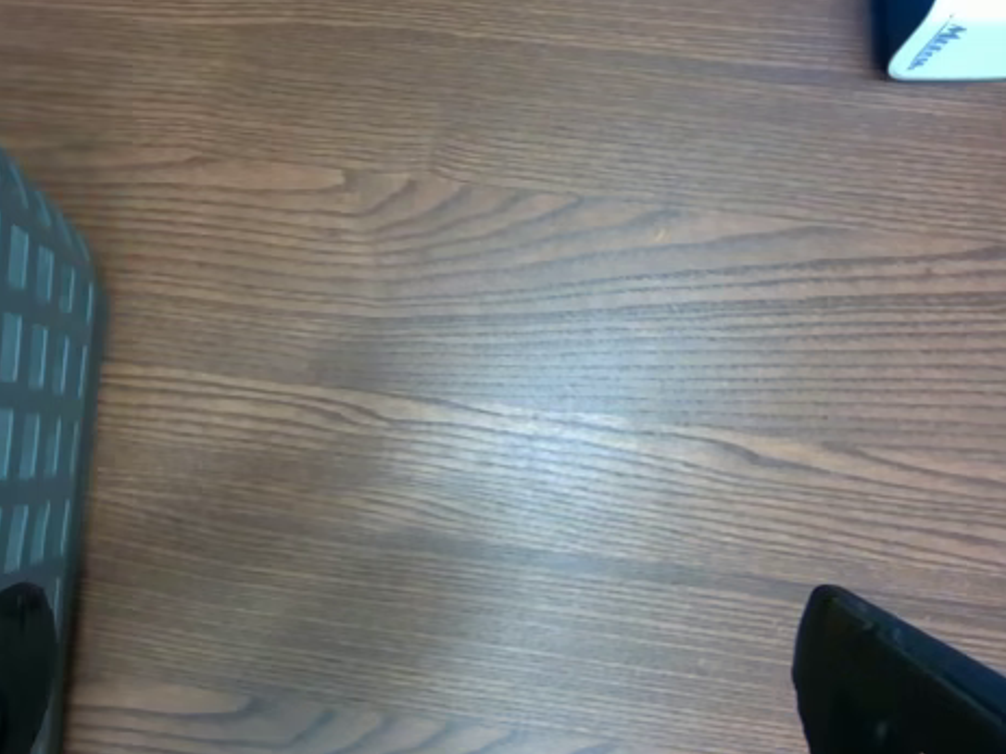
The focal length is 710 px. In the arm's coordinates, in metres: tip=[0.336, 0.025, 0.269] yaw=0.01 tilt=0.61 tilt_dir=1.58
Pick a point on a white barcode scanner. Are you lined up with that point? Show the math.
White barcode scanner: at (963, 29)
Going straight down, the gripper lands at: (410, 522)
Offset right in the image ≈ 0.276 m
Offset up in the image ≈ 0.248 m
Image right, in the arm's axes = (cos(yaw), sin(yaw)) = (cos(0.01), sin(0.01)) = (1.000, 0.010)
Image up, in the arm's axes = (-sin(yaw), cos(yaw)) = (-0.010, 1.000)
Move = offset right × image right + offset up × image up = 0.276 × (1.000, 0.010) + 0.248 × (-0.010, 1.000) = (0.274, 0.251) m
New position = tip + move = (0.336, 0.025) + (0.274, 0.251) = (0.610, 0.276) m
Length of the move = √(0.274² + 0.251²) = 0.372 m
Lined up (within 0.02 m)? 0.372 ≥ 0.02, so no
